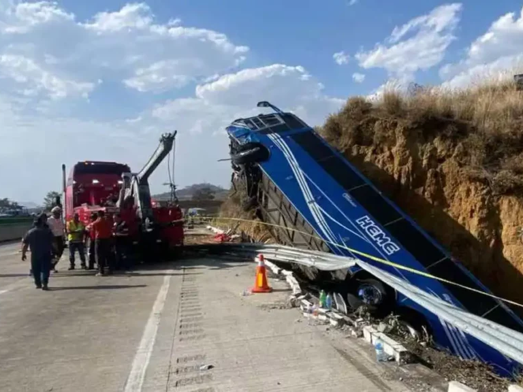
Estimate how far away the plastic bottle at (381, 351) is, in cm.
506.2
